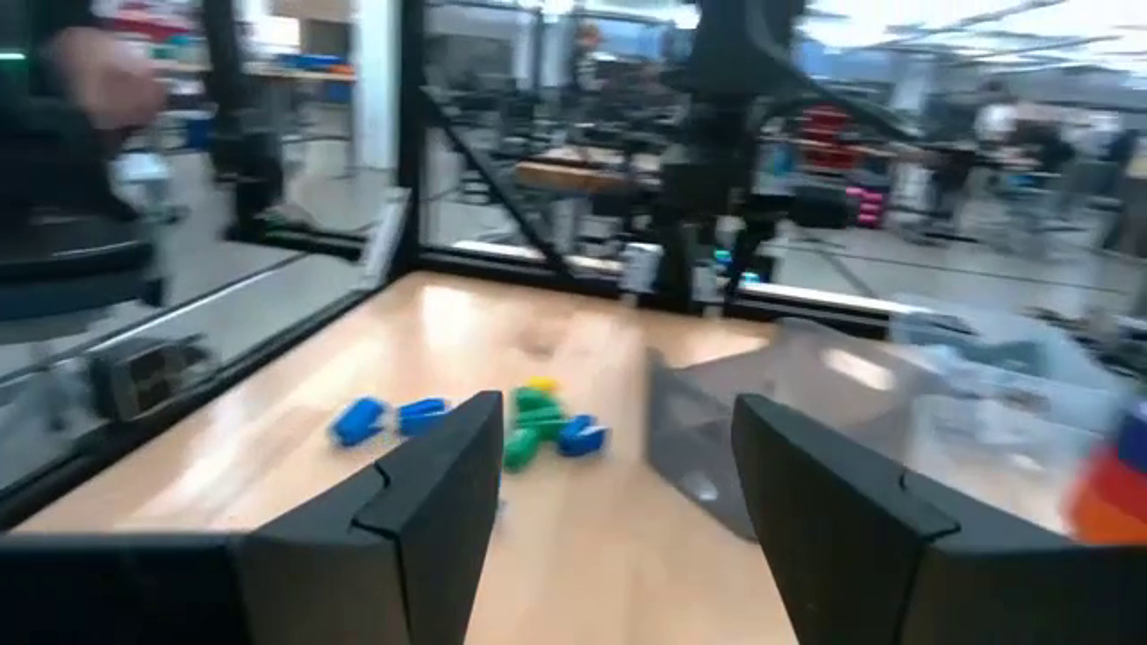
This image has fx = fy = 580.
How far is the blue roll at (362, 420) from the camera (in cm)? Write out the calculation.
Actual size ≈ 3.8 cm
Opposite edges: (338, 439), (382, 405)
Apparent size = sqrt((382 - 338)^2 + (439 - 405)^2) = 56 px
Depth = focal length * actual size / apparent size = 580 * 3.8 / 56 = 39.4 cm
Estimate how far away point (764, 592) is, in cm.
32.2
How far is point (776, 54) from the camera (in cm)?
32.9
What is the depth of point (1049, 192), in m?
4.107
